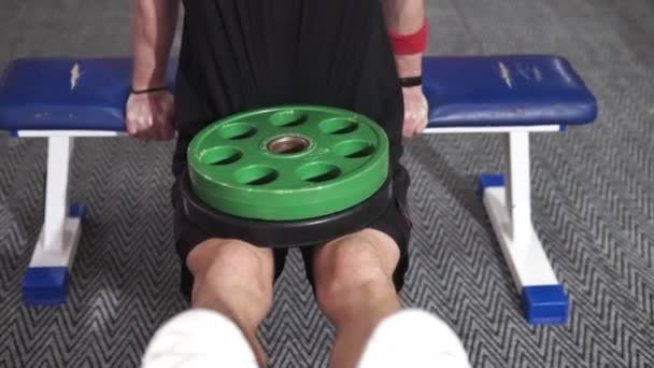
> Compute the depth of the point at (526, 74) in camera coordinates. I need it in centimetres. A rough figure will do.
~211 cm
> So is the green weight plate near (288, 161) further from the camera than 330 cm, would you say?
no
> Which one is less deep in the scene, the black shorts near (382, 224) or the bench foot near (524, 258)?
the black shorts
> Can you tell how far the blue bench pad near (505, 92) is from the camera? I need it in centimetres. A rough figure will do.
~205 cm
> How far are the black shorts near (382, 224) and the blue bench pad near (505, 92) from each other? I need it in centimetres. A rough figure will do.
~52 cm
